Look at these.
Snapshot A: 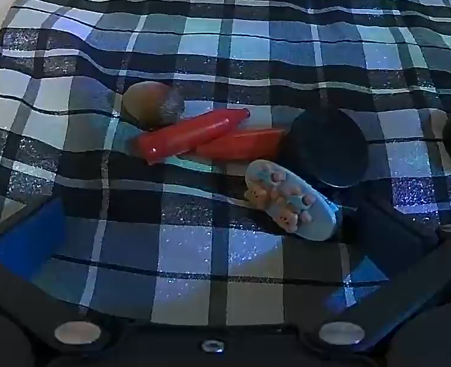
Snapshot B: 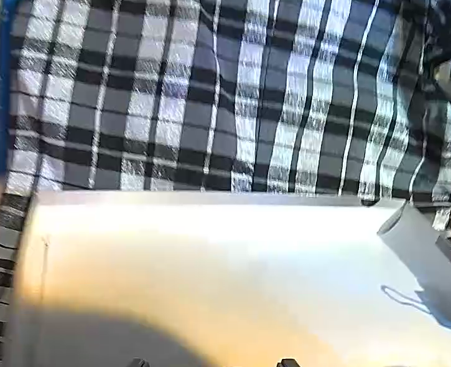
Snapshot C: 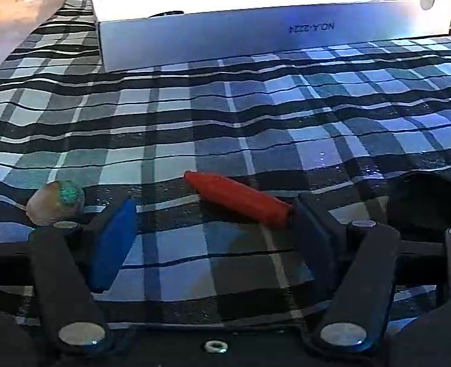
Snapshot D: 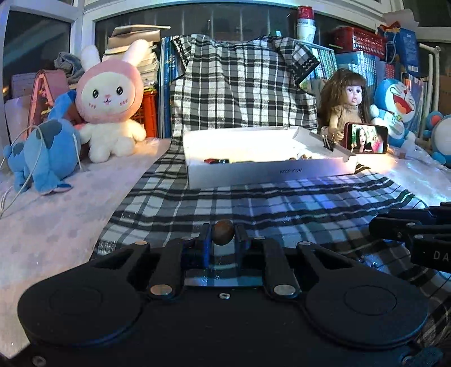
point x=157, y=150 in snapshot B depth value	13 inches
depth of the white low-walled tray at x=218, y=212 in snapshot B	13 inches
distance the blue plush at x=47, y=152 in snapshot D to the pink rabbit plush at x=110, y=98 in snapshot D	7 inches
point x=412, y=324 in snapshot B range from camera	11 inches
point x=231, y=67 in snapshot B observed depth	14 inches
